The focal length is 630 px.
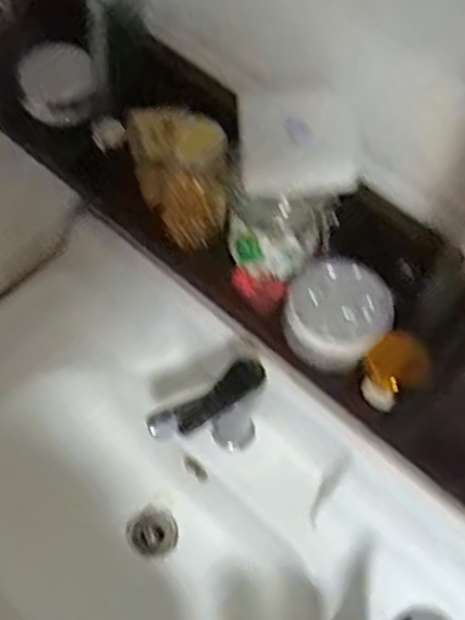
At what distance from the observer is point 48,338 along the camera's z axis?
819 millimetres

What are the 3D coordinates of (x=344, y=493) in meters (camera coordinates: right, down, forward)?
(0.132, 0.222, 0.735)

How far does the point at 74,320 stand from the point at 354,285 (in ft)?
1.465

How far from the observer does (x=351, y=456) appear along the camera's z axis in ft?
2.421

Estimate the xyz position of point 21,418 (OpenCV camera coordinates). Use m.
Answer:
(-0.284, 0.148, 0.807)

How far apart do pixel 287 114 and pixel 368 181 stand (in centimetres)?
7.0

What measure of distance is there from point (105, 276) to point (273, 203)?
40.2 cm

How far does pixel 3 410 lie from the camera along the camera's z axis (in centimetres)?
79.7

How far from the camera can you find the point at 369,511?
2.319 feet

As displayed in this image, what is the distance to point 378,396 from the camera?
1.542 feet

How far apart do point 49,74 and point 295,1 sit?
0.212m

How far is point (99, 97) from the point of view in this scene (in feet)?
1.895

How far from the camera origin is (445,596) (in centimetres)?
68.5

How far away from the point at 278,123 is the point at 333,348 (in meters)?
0.155

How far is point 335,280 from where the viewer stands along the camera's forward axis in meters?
0.498

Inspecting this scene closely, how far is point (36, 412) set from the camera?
32.06 inches

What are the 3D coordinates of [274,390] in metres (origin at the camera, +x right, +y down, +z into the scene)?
(0.050, 0.106, 0.788)
